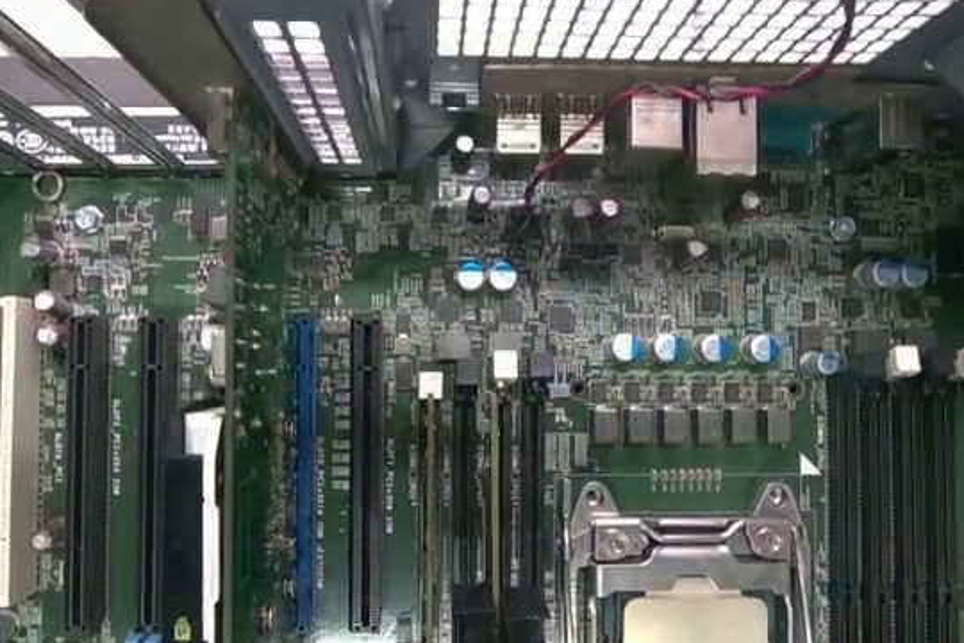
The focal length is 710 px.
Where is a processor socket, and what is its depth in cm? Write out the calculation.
Location: (697, 622)
Edge pixels: (623, 636), (767, 634)
Apparent span = √((767 - 623)² + (636 - 634)²) = 144 px
Actual span ≈ 4.3 cm
Distance from the camera = focal length · actual span / apparent span = 710 · 4.3 / 144 = 21.2 cm
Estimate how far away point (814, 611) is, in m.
0.213
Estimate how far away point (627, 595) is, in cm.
20.7
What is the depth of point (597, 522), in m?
0.209
